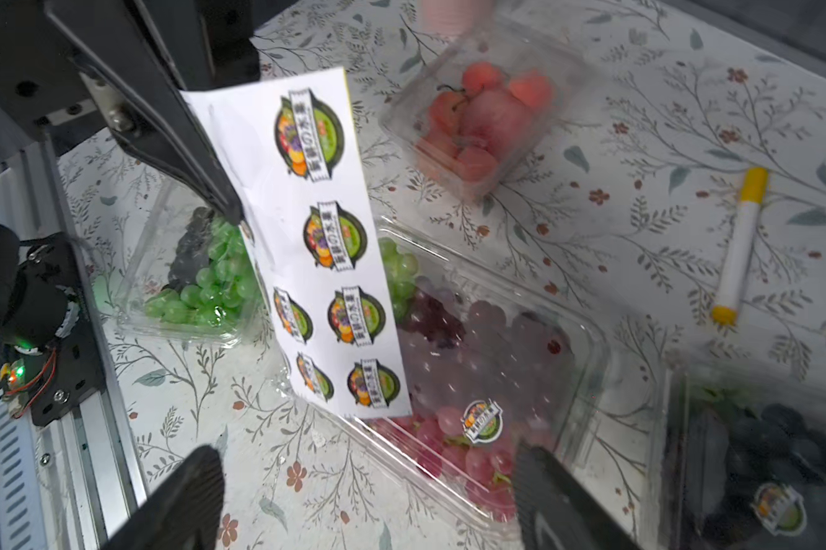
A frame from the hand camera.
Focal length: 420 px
Input: I need to line up with the round fruit sticker seen at <481, 420>. How far sideways, in mm?
Output: right: 60 mm
Input: After a 60 mm push forward along its pointing axis, is the end effector still shy of the round fruit sticker seen at <481, 420>?
Output: yes
